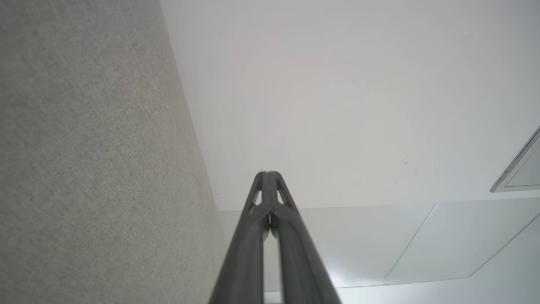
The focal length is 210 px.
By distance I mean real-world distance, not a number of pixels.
The distance separating the point at (179, 116) and the point at (258, 18) is roughly 26.7 cm.
The distance separating the point at (134, 40) and the point at (55, 278) is roughly 23.1 cm.
The distance separating the point at (38, 235) and the point at (362, 85) is roughly 55.7 cm.
The photo places the point at (38, 235) at a depth of 12.2 cm.
Out of the point at (55, 278) and the point at (81, 49), the one further from the camera is the point at (81, 49).
For the point at (362, 85) versus the point at (179, 116), closer to the camera is the point at (179, 116).
Seen from the camera, the point at (134, 40) lies at a depth of 22.9 cm.
